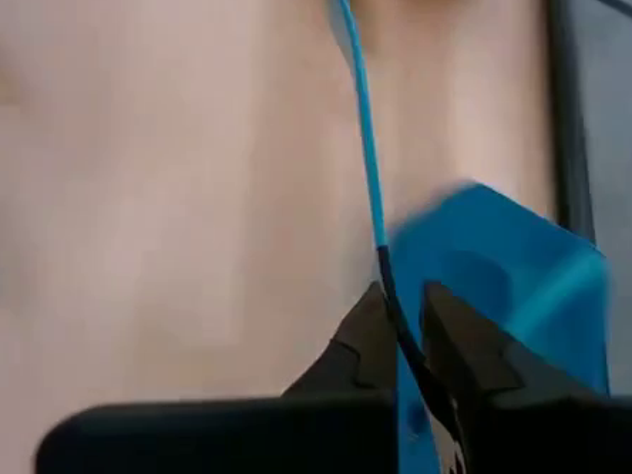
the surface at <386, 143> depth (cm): 29.1
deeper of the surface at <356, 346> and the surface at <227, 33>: surface at <227, 33>
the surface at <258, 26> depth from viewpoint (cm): 26.7
